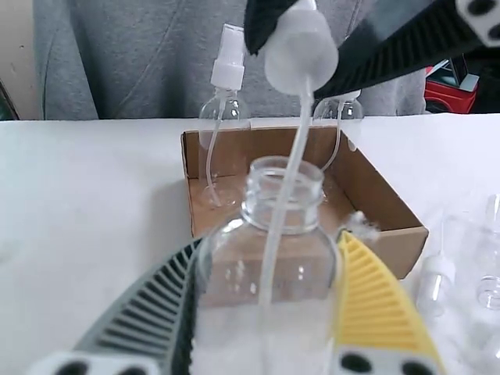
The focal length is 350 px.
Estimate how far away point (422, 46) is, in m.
0.11
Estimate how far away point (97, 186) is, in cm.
39.5
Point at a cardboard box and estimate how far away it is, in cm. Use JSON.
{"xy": [358, 187], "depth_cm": 33.8}
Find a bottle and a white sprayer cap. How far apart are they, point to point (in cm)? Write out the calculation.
Bottle: at (224, 112), depth ≈ 29.1 cm
White sprayer cap: at (228, 70), depth ≈ 26.6 cm
Offset across the image ≈ 2.7 cm
Depth offset = 29.1 − 26.6 = 2.5 cm
Total distance = √(offset across the image² + depth offset²) = √(2.7² + 2.5²) = 3.7 cm
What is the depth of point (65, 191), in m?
0.39
